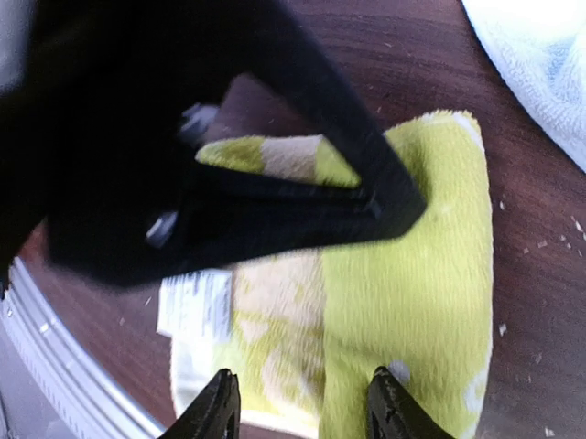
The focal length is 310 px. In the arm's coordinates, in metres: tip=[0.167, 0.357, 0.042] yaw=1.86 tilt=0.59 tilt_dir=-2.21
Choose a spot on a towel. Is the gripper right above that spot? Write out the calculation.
Towel: at (322, 315)
Where the gripper would land: (316, 368)
Error right in the picture ~ 0.002 m
Error up in the picture ~ 0.020 m
Picture right, in the arm's axes = (cos(yaw), sin(yaw)) = (cos(1.86), sin(1.86)) = (-0.285, 0.958)
Picture up, in the arm's axes = (-sin(yaw), cos(yaw)) = (-0.958, -0.285)
Move = error right * picture right + error up * picture up = 0.002 * (-0.285, 0.958) + 0.020 * (-0.958, -0.285) = (-0.020, -0.004) m
New position = tip + move = (0.167, 0.357) + (-0.020, -0.004) = (0.147, 0.353) m
Length of the move = sqrt((-0.020)**2 + (-0.004)**2) = 0.02040 m
Lined up (within 0.02 m)? 0.02040 >= 0.02, so no
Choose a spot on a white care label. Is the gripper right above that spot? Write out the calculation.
White care label: at (194, 299)
Where the gripper would land: (316, 368)
Error right in the picture ~ -0.048 m
Error up in the picture ~ 0.024 m
Picture right, in the arm's axes = (cos(yaw), sin(yaw)) = (cos(1.86), sin(1.86)) = (-0.285, 0.958)
Picture up, in the arm's axes = (-sin(yaw), cos(yaw)) = (-0.958, -0.285)
Move = error right * picture right + error up * picture up = -0.048 * (-0.285, 0.958) + 0.024 * (-0.958, -0.285) = (-0.009, -0.053) m
New position = tip + move = (0.167, 0.357) + (-0.009, -0.053) = (0.158, 0.304) m
Length of the move = sqrt((-0.009)**2 + (-0.053)**2) = 0.054 m
Lined up (within 0.02 m)? 0.054 >= 0.02, so no
